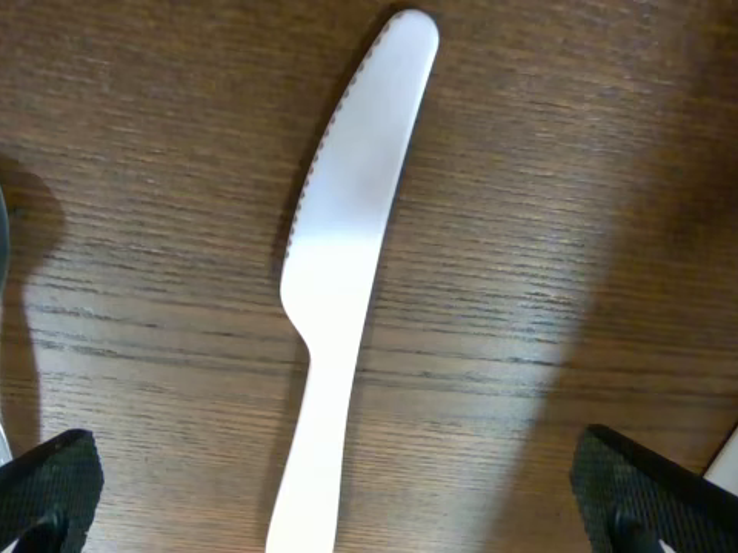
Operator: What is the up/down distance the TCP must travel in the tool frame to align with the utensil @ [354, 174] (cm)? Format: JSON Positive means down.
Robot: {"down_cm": -4.4}
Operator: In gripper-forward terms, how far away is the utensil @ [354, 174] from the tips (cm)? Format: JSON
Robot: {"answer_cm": 4.1}
